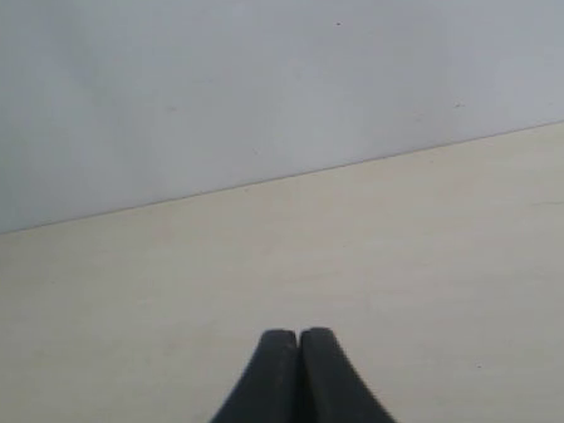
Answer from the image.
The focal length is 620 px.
Which is farther out, pixel [466, 182] or pixel [467, 284]?
Answer: Pixel [466, 182].
which is deeper pixel [180, 310] or the table located at [494, 252]
Answer: Pixel [180, 310].
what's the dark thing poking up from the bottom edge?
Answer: the gripper's fingers
Which of pixel [175, 69] or pixel [45, 144] is the shorter distance from the camera?
Answer: Pixel [175, 69].
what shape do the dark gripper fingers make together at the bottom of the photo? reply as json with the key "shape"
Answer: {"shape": "roughly triangular, with a flat top and a wider base"}
depth of pixel [30, 148]
Give it in cm. Round it.
Answer: About 85 centimetres.
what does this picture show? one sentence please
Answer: a mostly empty, pale wood-coloured surface with a plain light grey area beyond it, and the dark tips of a gripper at the bottom.
